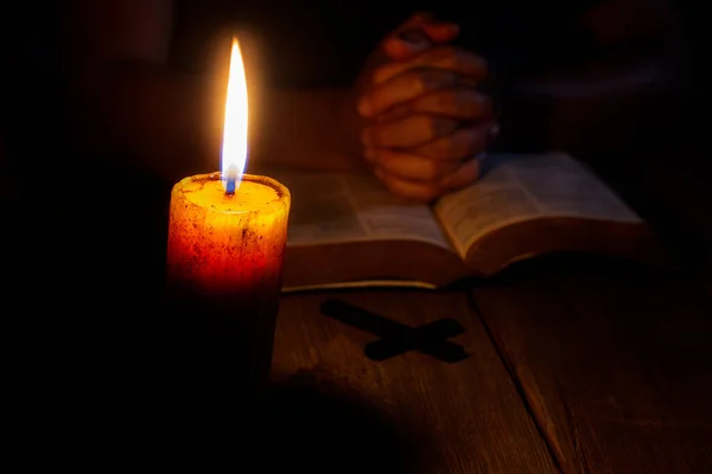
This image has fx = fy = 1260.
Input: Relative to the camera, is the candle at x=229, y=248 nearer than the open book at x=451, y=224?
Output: Yes.
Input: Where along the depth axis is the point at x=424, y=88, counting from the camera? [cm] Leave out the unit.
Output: 97.6
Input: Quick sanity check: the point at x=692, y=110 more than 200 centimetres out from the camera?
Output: No.
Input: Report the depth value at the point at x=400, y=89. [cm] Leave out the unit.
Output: 98.4
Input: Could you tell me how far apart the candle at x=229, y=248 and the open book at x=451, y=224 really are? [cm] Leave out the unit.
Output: 34.1
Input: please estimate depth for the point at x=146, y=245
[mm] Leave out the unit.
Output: 868
